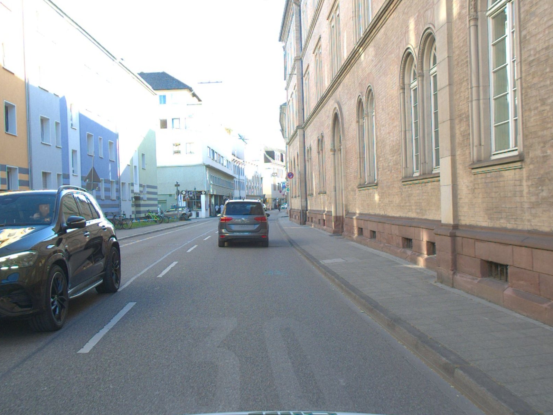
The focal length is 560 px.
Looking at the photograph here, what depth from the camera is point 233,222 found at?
18561 mm

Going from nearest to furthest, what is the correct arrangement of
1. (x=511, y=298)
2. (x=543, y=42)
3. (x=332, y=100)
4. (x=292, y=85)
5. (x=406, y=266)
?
(x=543, y=42)
(x=511, y=298)
(x=406, y=266)
(x=332, y=100)
(x=292, y=85)

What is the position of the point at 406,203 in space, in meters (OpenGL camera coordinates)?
(3.03, 0.09, -13.10)

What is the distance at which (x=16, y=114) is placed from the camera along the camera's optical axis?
84.7 ft

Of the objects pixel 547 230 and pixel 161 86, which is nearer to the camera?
pixel 547 230

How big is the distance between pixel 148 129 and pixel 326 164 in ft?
99.2

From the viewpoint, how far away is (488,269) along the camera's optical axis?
26.0 ft

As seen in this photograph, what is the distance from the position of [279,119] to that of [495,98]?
72.5 metres

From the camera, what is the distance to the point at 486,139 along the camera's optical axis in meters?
8.11

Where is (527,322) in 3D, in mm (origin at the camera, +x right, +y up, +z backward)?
(2734, -1197, -6153)

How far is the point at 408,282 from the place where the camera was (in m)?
9.57

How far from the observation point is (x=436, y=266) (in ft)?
35.2

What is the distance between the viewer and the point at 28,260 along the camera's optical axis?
643 centimetres

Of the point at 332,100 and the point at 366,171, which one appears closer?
the point at 366,171

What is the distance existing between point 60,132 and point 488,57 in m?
28.1

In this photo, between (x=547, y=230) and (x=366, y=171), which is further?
(x=366, y=171)

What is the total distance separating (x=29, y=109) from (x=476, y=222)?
968 inches

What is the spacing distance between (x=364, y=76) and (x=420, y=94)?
5672mm

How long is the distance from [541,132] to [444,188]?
115 inches

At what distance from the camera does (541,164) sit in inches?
254

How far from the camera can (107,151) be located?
39518 mm

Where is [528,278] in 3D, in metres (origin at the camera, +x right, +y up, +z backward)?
(3.00, -0.80, -6.72)

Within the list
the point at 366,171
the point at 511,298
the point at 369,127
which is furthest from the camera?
the point at 366,171
